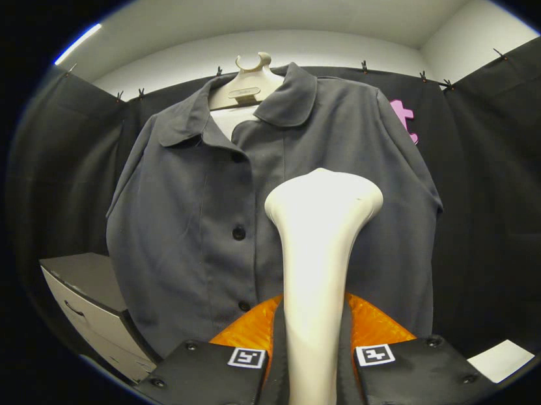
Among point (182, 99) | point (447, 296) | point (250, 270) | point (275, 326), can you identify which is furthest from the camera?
point (182, 99)

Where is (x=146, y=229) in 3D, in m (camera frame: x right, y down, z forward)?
(-0.179, 0.041, 0.266)

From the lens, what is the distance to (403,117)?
792 millimetres

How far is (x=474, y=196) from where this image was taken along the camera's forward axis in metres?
0.66

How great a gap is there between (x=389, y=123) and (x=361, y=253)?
0.18 meters

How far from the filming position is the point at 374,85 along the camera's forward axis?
2.773 ft

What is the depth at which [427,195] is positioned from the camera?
0.558 ft

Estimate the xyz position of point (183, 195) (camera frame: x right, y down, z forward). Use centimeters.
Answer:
(-11.5, -1.0, 26.3)

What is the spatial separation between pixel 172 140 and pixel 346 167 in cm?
24.6

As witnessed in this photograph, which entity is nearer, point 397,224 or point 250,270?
point 397,224

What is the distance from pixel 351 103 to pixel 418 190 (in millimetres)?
166

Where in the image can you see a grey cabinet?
[86,295]

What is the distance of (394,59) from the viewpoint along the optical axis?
51.05 inches

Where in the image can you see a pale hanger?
(247, 87)

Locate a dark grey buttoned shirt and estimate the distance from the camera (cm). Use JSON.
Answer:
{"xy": [196, 223], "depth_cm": 25.2}

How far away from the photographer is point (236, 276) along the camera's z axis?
226 millimetres

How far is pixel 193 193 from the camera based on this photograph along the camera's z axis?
260 millimetres

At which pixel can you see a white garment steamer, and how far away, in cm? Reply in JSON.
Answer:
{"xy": [317, 256], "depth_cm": 12.3}

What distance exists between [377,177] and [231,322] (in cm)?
26.6

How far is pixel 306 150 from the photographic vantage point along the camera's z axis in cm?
24.2

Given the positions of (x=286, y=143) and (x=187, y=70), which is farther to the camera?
(x=187, y=70)
